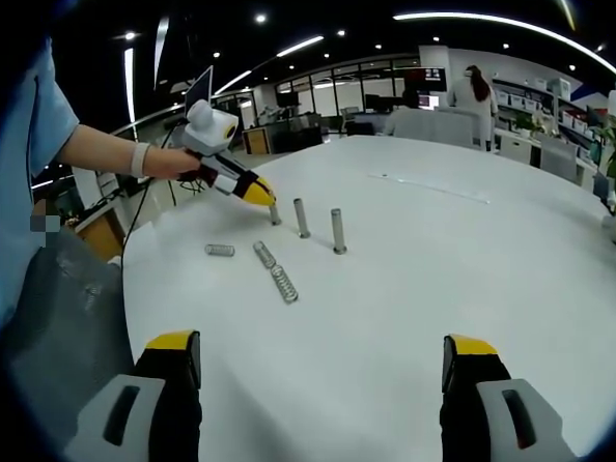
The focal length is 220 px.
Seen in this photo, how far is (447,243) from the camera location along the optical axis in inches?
9.88

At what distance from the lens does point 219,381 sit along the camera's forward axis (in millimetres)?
147

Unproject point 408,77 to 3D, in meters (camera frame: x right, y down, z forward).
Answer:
(1.452, -2.332, 2.446)

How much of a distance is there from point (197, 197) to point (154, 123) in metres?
6.25

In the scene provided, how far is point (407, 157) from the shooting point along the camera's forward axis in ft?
2.05

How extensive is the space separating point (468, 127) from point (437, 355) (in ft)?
3.96

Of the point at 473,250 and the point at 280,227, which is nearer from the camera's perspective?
the point at 473,250

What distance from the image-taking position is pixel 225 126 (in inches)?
11.10

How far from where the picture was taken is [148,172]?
27.9cm

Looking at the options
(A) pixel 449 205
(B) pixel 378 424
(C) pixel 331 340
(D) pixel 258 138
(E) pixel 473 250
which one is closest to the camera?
(B) pixel 378 424

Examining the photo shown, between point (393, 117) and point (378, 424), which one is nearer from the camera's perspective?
point (378, 424)

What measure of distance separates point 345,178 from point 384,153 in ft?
0.95

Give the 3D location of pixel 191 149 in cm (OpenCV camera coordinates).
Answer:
(-17.5, -12.3, 28.1)

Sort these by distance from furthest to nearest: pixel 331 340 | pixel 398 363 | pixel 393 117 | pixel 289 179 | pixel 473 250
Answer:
pixel 393 117, pixel 289 179, pixel 473 250, pixel 331 340, pixel 398 363

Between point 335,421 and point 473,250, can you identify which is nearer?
point 335,421

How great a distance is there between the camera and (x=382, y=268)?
9.37 inches

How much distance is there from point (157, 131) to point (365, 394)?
6823 millimetres

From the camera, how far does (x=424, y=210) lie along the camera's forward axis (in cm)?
33.2

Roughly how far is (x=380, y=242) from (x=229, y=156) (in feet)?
0.91

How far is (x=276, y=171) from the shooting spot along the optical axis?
68.0 centimetres

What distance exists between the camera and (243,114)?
5.56 metres

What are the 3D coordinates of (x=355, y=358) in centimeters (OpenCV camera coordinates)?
(3.7, 10.3, 15.3)

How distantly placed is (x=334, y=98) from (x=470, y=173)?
584.7 cm
